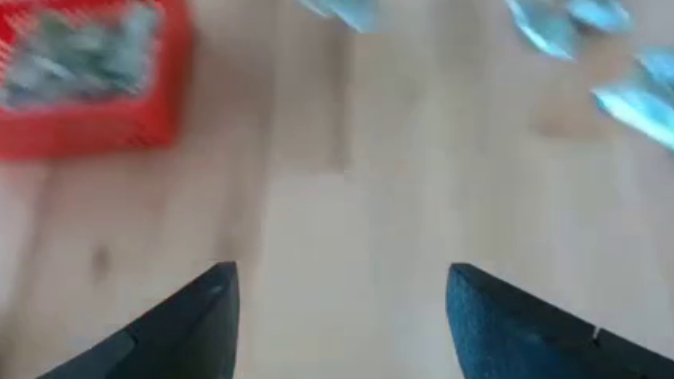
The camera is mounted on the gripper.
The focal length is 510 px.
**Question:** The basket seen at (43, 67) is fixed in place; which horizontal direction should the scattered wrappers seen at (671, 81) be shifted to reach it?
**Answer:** Left

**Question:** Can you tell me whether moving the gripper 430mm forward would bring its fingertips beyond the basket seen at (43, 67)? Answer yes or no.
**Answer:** Yes

